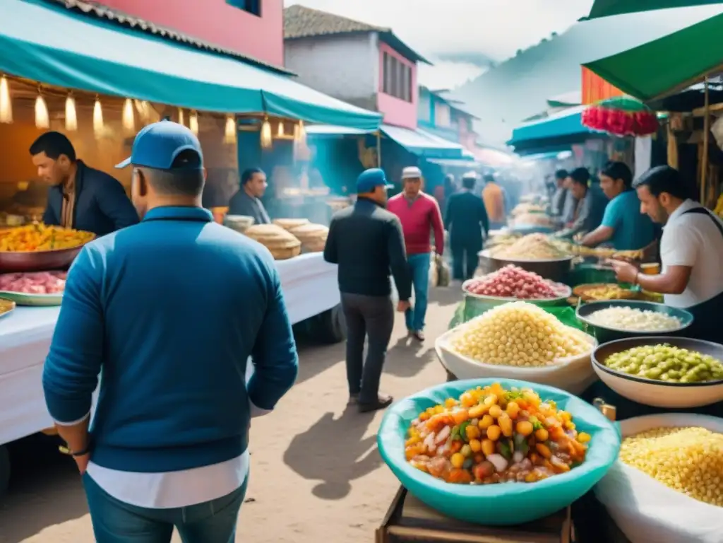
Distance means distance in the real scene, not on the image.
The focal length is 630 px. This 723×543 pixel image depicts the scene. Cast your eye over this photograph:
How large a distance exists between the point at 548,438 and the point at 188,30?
976cm

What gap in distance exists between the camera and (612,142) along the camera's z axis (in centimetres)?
1216

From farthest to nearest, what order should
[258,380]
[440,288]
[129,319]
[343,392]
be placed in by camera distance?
[440,288] > [343,392] > [258,380] > [129,319]

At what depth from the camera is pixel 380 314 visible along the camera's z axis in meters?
5.61

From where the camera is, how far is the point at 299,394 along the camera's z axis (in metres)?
6.25

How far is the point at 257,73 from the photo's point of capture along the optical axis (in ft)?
27.6

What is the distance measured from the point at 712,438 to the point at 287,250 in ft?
16.2

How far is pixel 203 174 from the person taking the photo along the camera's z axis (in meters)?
2.12

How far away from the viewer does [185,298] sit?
1911mm

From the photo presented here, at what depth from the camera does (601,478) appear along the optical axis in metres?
2.36

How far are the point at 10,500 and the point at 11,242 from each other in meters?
1.86

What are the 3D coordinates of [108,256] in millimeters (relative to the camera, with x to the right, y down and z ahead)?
(-753, -45, 1864)

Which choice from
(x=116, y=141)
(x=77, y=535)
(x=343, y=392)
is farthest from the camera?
(x=116, y=141)

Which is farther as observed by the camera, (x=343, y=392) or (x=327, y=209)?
(x=327, y=209)

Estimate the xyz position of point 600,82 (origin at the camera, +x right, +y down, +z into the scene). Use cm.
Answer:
(299, -236, 784)

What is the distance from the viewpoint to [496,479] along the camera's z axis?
212cm

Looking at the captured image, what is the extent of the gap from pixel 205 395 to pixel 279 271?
451 cm

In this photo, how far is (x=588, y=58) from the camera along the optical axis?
5.34 meters

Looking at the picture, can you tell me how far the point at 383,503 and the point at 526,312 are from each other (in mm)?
1642

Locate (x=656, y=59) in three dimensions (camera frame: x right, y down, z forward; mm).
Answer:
(2255, -1623, 4797)

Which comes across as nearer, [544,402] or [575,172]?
[544,402]

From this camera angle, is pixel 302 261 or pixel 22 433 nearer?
pixel 22 433

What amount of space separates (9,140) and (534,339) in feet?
27.5
